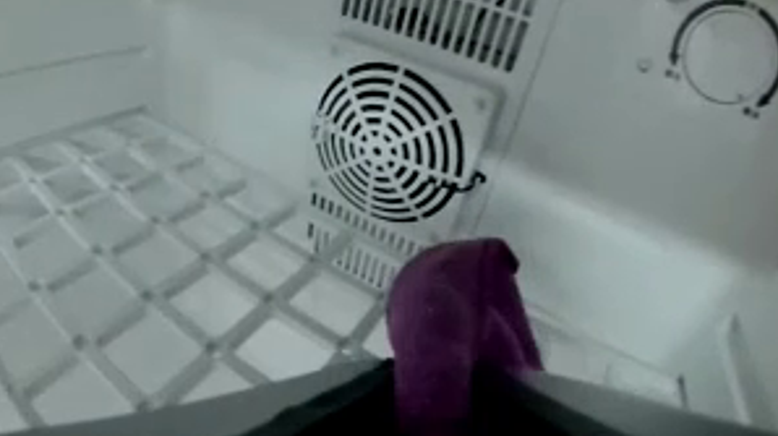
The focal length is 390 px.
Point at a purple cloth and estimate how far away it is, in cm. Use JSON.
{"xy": [463, 319], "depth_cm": 10.3}
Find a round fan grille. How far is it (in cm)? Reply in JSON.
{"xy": [398, 144], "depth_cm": 17.0}
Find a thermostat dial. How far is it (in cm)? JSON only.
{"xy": [729, 53], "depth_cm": 11.1}
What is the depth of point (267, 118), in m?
0.197
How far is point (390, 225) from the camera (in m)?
0.192
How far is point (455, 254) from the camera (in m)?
0.114
